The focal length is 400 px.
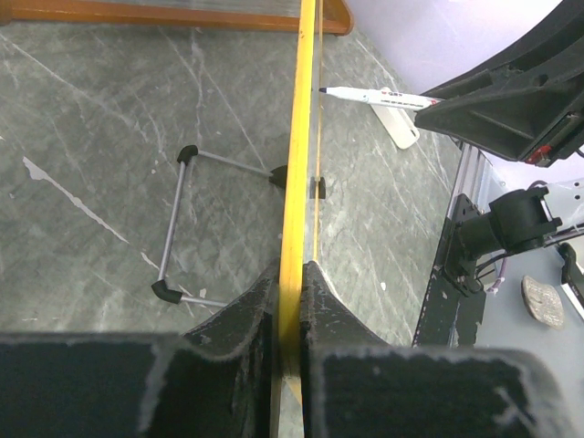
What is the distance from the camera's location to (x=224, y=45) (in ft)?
1.606

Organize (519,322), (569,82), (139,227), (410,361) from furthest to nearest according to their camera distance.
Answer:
(519,322) → (139,227) → (569,82) → (410,361)

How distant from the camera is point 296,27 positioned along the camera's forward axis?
565mm

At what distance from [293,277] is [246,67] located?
1.448 feet

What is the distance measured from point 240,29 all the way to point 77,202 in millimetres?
315

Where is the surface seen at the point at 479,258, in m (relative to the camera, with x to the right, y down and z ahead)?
(0.317, 0.067, 0.646)

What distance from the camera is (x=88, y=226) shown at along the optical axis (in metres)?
0.319

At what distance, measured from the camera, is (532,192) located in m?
0.531

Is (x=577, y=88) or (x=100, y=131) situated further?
(x=100, y=131)

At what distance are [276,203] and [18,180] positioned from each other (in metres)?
0.235

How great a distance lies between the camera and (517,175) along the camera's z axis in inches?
33.00

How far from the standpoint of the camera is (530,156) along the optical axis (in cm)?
27.2

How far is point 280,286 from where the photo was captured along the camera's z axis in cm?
11.2

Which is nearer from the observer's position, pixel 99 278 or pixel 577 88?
pixel 577 88

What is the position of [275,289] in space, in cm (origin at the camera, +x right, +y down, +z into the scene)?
(-0.5, 2.0, 11.4)

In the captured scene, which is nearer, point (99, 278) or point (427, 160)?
point (99, 278)

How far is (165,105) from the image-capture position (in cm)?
40.5

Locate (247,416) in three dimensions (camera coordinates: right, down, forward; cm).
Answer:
(-0.7, 3.1, 6.2)

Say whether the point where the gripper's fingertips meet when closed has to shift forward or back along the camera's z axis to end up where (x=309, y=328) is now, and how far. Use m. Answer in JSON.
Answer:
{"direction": "back", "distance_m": 0.064}

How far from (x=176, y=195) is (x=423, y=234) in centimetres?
38.5

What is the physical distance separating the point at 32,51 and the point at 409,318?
49.2 cm

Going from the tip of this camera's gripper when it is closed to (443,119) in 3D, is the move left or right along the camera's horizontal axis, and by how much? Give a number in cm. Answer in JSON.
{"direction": "right", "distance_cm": 10.5}

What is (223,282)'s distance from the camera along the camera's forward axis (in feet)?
1.212

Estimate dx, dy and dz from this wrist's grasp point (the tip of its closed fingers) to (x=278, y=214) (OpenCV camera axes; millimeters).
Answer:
(-15, -23, 291)

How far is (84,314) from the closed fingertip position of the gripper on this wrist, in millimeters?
219

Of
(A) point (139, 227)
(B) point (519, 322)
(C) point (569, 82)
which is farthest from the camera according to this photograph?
(B) point (519, 322)

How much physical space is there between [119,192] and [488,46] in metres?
0.681
